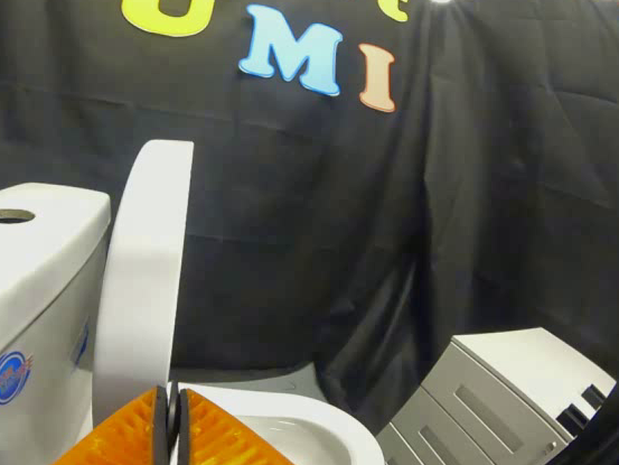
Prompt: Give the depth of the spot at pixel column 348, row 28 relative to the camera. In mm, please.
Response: Around 1198 millimetres.

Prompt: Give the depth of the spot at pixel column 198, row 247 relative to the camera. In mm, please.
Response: Around 1139 millimetres.

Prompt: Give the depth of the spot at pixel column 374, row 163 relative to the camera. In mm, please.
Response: Around 1388 millimetres.

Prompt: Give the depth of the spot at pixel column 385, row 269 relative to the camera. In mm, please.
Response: Around 1512 millimetres.

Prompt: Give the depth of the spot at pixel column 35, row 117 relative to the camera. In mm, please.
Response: Around 757 millimetres.

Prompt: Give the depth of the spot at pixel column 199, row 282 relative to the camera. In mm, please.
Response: Around 1181 millimetres.

